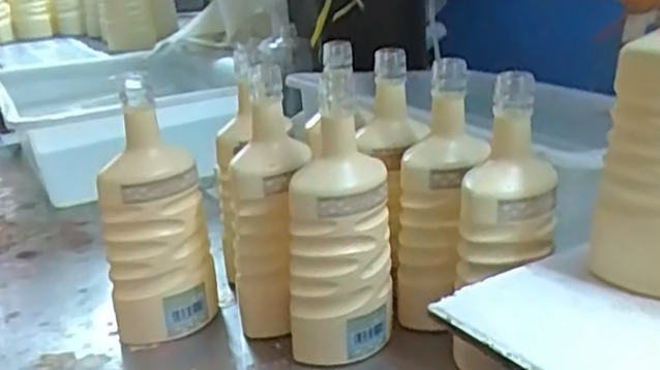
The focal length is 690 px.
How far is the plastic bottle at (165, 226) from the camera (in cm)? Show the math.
Edge pixels: (130, 73), (172, 339)
Real size ≈ 26.1 cm
Size in pixels = √((172 − 130)² + (339 − 73)²) = 269 px
Distance from the camera = focal length × real size / size in pixels = 690 × 26.1 / 269 = 66.9 cm
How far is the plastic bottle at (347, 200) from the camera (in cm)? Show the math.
Edge pixels: (342, 70), (340, 365)
Real size ≈ 27.1 cm
Size in pixels = √((342 − 340)² + (365 − 70)²) = 295 px
Distance from the camera = focal length × real size / size in pixels = 690 × 27.1 / 295 = 63.4 cm
